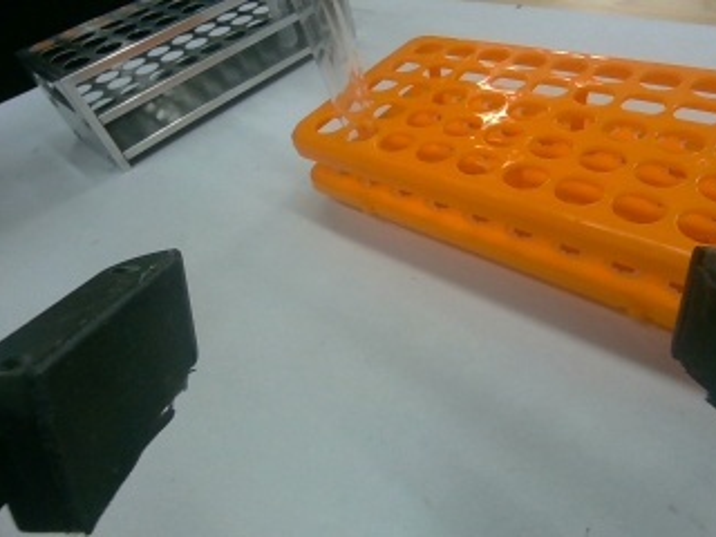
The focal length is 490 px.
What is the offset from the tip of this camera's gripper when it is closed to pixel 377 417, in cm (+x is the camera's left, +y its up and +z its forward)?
(1.0, -5.2, 8.0)

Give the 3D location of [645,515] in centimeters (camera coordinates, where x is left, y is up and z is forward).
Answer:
(-8.9, -7.7, 14.3)

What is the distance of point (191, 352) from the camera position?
0.09 metres

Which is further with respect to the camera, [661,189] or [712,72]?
[712,72]

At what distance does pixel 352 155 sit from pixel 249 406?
12.3 centimetres

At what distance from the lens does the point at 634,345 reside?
0.18 meters

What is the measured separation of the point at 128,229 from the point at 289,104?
158 mm

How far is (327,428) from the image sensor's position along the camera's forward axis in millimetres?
193

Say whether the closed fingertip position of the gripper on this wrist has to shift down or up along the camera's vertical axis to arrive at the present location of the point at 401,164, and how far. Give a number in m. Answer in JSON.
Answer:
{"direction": "up", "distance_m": 0.053}

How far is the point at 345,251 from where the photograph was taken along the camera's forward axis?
0.26 meters

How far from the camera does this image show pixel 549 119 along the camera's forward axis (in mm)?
214

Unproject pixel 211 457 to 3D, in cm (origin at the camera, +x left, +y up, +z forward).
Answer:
(5.7, -7.5, 19.7)

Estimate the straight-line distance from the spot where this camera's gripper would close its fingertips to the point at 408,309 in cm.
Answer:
11.3

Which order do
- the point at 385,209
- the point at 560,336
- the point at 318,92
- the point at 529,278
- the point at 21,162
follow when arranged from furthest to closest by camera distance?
the point at 21,162
the point at 318,92
the point at 385,209
the point at 529,278
the point at 560,336

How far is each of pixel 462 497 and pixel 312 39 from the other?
194 mm

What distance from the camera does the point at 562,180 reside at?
186 millimetres

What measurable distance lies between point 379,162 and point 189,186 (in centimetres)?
16.9

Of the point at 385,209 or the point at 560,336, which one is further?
the point at 385,209

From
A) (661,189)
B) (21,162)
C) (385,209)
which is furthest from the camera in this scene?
(21,162)

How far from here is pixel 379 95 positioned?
0.27 meters

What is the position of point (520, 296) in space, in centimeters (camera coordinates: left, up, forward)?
(-7.3, -1.2, 21.2)

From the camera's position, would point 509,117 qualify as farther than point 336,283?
No

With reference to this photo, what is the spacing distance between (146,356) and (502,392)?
0.470ft

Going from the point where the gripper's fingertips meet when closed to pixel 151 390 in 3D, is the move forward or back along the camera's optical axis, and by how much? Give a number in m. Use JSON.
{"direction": "back", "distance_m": 0.034}

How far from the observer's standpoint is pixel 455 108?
0.784ft

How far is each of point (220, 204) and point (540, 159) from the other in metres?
0.20

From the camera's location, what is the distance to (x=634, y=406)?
16.7 cm
